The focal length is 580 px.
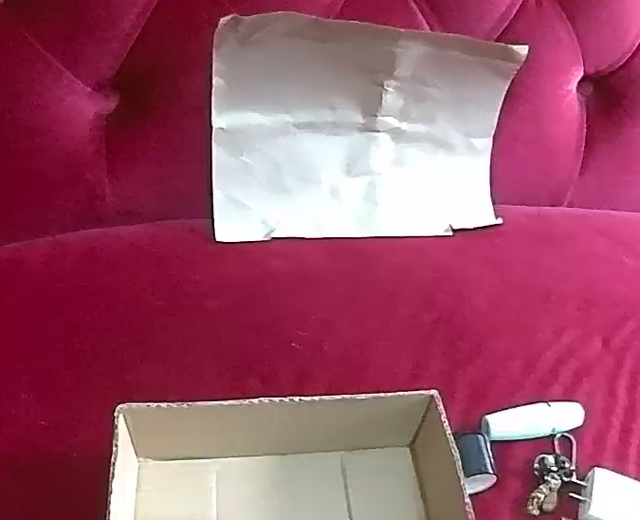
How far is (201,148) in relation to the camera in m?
0.54

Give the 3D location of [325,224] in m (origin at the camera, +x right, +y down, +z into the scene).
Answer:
(0.006, -0.035, 0.567)

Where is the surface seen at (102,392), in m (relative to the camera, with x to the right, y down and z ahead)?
(-0.164, 0.097, 0.412)

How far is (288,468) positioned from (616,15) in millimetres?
597

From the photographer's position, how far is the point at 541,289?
55.3 centimetres

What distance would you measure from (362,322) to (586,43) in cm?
41.4

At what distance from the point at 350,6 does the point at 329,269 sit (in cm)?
25.0

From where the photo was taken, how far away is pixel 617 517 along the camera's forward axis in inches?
14.21

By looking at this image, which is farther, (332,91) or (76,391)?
(332,91)

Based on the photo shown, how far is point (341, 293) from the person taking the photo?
51.2cm

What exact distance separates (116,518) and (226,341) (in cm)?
19.1

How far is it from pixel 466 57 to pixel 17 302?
1.539ft

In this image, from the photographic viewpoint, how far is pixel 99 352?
1.440 ft

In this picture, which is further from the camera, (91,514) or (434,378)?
(434,378)

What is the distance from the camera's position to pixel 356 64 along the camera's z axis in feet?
1.67

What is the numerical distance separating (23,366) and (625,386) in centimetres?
52.7

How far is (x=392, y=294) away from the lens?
521 mm

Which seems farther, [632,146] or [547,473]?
[632,146]

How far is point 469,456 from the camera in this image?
14.97 inches

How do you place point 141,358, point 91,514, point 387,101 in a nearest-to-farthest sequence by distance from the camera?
1. point 91,514
2. point 141,358
3. point 387,101

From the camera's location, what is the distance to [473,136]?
0.60m

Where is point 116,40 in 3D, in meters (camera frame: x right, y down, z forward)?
(-0.172, -0.205, 0.479)

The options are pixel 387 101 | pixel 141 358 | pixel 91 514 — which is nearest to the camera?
pixel 91 514
